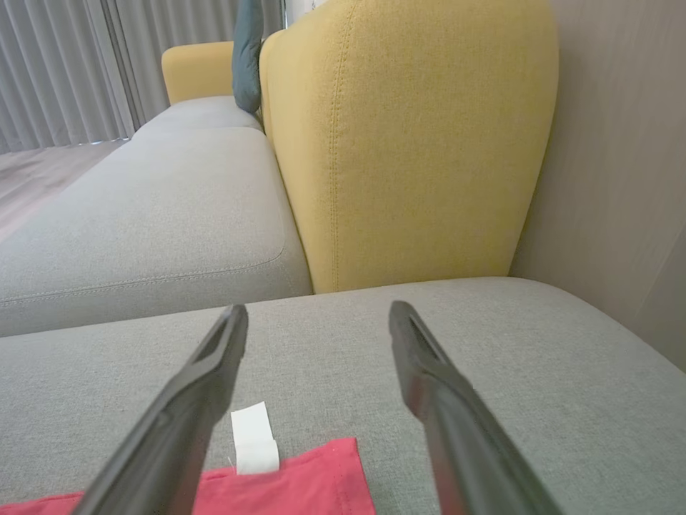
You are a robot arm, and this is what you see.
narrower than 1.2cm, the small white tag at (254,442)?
no

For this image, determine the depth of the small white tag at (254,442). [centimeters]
23.3cm

